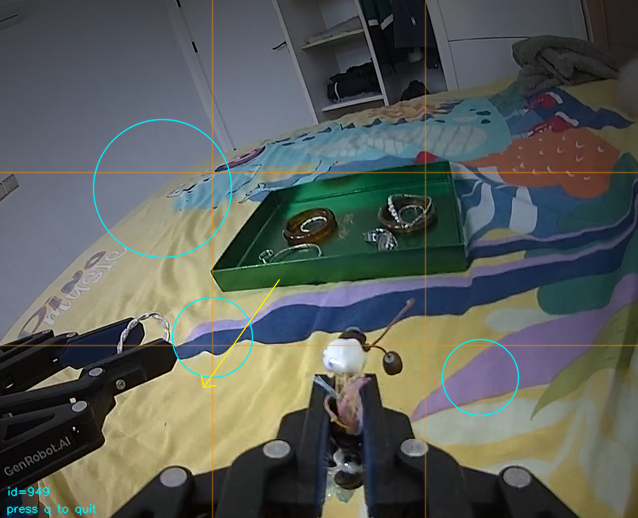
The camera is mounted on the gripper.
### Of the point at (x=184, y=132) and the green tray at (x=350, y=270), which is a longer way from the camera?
The point at (x=184, y=132)

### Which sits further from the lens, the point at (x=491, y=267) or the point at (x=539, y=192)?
The point at (x=539, y=192)

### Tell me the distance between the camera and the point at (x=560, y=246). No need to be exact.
26 cm

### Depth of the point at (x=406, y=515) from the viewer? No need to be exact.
6 cm

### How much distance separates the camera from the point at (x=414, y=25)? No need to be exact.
124 cm

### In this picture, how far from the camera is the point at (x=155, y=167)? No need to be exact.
211 cm

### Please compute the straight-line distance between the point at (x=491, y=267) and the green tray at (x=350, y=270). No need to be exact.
14 cm

